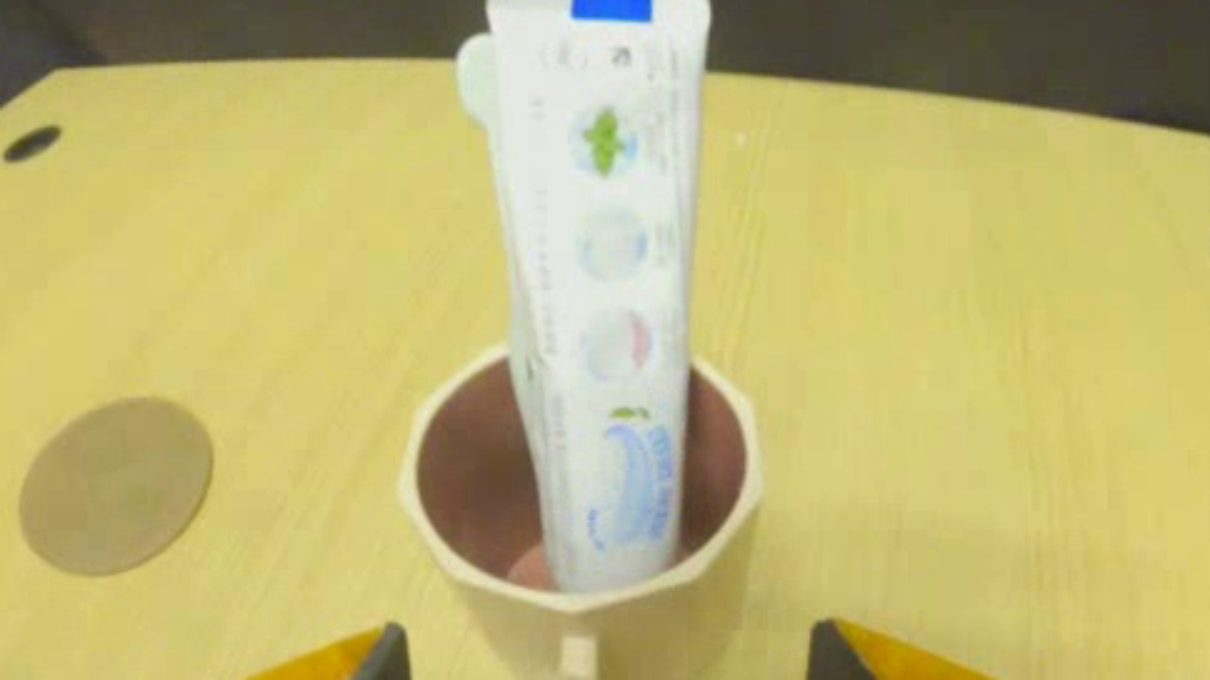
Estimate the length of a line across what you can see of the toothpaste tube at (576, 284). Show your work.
Physical span ≈ 3.7 cm
Edges: (511, 283), (688, 288)
Span in the image = √((688 - 511)² + (288 - 283)²) = 177 px
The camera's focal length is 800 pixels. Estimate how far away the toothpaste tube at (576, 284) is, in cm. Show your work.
Distance = focal length · physical span / span in the image = 800 · 3.7 / 177 = 16.7 cm
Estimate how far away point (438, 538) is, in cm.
15.1
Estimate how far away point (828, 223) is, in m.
0.384
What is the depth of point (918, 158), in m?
0.425
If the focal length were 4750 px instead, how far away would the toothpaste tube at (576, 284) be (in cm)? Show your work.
Distance = focal length · physical span / span in the image = 4750 · 3.7 / 177 = 99.3 cm
